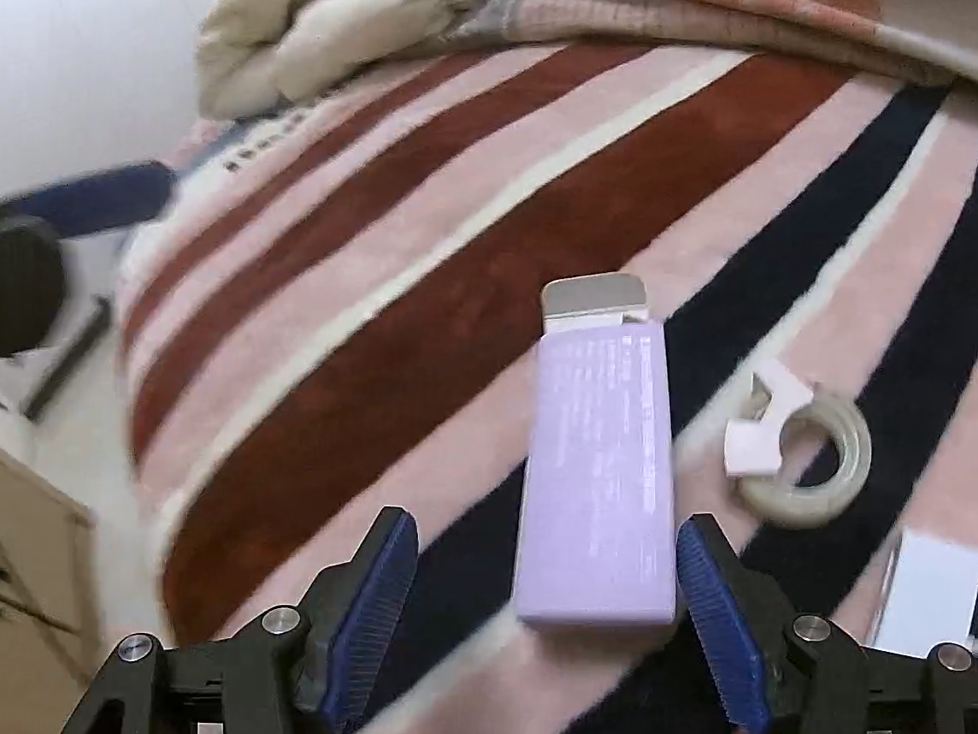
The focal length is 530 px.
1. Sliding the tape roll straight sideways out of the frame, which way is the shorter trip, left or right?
right
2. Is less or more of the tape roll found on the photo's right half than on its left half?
more
